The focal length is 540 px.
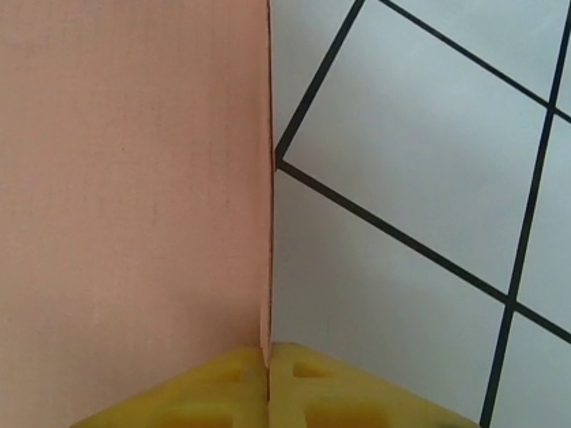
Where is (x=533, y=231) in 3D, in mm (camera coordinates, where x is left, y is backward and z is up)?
(-97, -217, -6)

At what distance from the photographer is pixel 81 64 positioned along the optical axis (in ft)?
0.455

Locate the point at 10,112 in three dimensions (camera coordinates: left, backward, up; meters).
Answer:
(0.070, -0.132, 0.026)

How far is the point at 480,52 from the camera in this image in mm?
243

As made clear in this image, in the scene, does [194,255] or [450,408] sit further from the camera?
[450,408]

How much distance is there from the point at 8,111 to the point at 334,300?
0.111 metres

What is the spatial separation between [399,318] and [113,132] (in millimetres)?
109

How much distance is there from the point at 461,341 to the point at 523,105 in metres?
0.115

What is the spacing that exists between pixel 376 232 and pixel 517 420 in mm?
76

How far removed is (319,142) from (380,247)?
43 millimetres

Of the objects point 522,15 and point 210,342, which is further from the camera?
point 522,15

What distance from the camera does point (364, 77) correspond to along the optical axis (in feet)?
0.700

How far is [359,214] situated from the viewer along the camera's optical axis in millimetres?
191

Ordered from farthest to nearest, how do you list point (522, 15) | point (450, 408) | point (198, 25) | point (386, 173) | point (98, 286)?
point (522, 15) → point (386, 173) → point (450, 408) → point (198, 25) → point (98, 286)

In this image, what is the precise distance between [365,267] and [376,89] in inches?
2.92

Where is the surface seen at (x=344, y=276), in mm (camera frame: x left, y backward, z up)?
(-19, -180, -20)

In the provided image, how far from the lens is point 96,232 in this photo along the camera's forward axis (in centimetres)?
12.9

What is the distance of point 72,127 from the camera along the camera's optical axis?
13.4 centimetres

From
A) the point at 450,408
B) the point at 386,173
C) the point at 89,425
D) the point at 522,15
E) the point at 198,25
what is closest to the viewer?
the point at 89,425

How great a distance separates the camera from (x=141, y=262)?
0.426 feet

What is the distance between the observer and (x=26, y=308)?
12.2cm

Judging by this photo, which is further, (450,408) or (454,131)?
(454,131)

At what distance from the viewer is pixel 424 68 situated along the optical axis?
0.227 m
